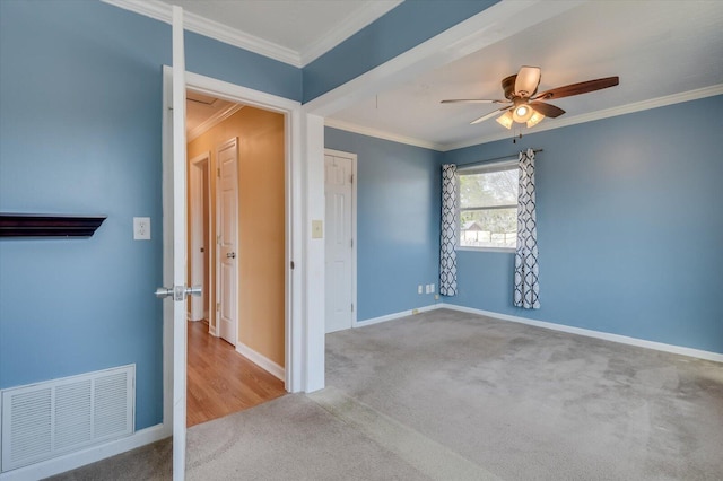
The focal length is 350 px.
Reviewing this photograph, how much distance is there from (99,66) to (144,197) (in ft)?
2.31

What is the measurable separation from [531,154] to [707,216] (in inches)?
70.0

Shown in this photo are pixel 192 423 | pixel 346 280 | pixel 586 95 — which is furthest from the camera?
pixel 346 280

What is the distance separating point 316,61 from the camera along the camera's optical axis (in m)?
2.46

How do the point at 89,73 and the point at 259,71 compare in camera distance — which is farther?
the point at 259,71

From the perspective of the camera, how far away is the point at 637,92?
331 centimetres

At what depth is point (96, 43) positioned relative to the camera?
6.02 feet

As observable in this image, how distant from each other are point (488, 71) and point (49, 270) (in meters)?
3.19

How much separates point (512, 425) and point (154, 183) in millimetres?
2598

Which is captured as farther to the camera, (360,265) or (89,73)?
(360,265)

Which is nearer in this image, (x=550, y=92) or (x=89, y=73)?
(x=89, y=73)

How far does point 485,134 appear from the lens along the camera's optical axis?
4777 mm

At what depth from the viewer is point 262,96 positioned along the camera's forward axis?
94.8 inches

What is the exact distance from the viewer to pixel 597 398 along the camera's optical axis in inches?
101

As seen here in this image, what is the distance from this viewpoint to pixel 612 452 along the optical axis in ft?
6.27

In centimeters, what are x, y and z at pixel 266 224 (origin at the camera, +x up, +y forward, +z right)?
(15, 311, -85)

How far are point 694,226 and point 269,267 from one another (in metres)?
4.06

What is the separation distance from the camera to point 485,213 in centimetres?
502

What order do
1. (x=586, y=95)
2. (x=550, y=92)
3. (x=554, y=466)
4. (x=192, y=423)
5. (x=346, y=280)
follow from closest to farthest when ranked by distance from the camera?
(x=554, y=466)
(x=192, y=423)
(x=550, y=92)
(x=586, y=95)
(x=346, y=280)

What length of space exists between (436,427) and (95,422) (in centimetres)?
189

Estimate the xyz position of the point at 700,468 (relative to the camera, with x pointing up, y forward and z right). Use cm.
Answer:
(-116, 179, 174)

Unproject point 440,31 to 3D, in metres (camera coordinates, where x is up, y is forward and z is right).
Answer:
(1.02, 1.70, 0.38)

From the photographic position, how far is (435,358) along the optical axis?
10.9ft
